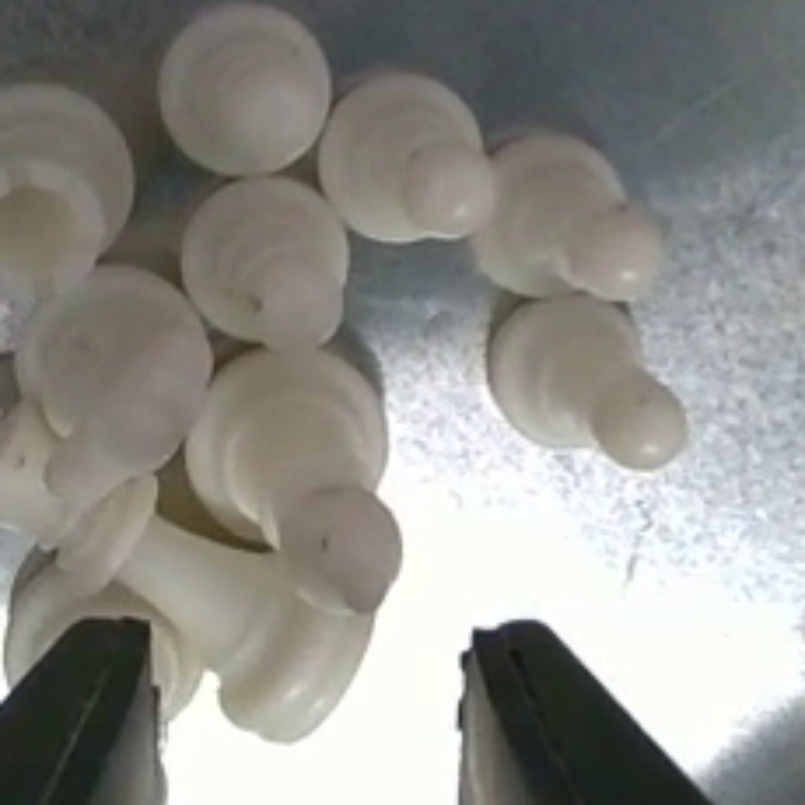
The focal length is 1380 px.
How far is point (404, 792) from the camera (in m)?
0.15
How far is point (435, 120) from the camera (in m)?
0.13
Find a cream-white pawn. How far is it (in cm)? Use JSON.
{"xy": [292, 439], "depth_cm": 12.8}
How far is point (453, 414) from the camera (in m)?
0.14
